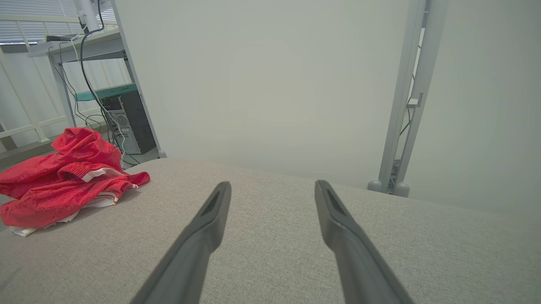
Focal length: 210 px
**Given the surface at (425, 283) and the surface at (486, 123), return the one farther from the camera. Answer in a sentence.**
For the surface at (425, 283) versus the surface at (486, 123), the deeper object is the surface at (486, 123).

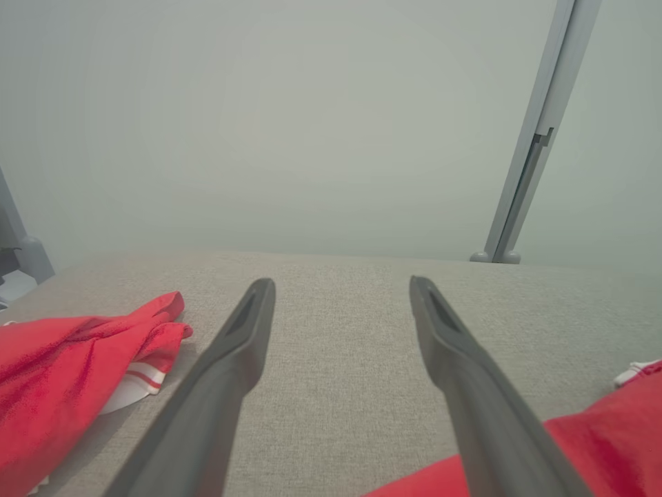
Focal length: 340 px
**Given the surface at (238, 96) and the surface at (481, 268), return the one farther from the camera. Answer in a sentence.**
For the surface at (238, 96) versus the surface at (481, 268), the deeper object is the surface at (238, 96).

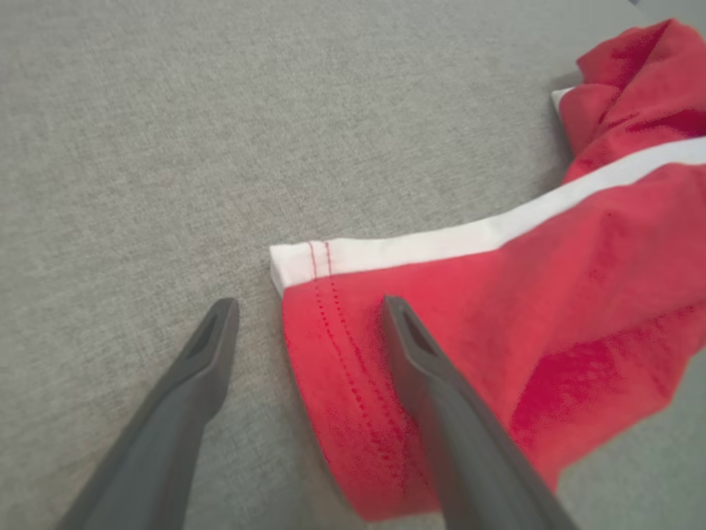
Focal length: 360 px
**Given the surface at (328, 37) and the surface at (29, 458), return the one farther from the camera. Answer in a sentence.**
For the surface at (328, 37) versus the surface at (29, 458), the deeper object is the surface at (328, 37).

